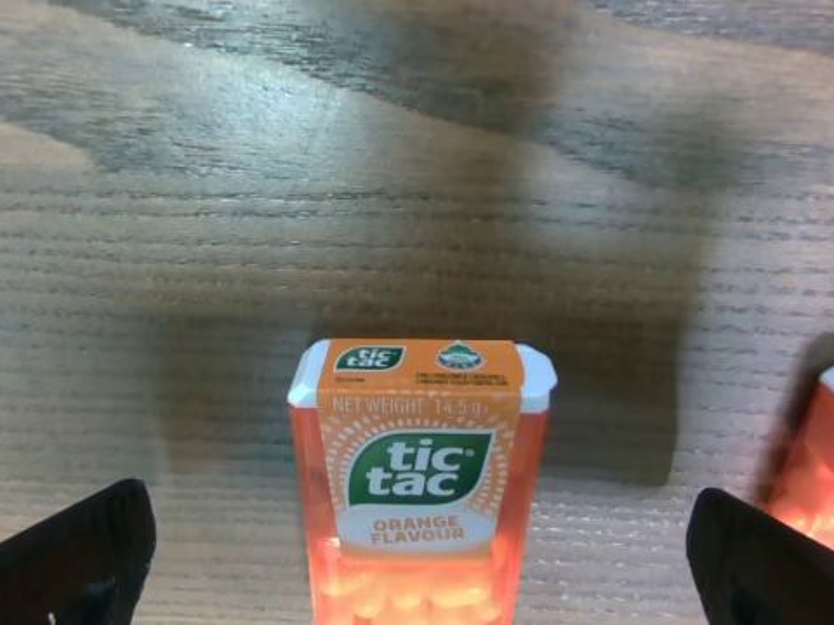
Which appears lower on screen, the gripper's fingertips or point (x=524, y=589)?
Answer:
point (x=524, y=589)
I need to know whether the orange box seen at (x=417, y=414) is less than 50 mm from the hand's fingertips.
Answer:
yes
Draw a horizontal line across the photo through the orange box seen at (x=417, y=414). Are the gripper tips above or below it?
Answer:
below
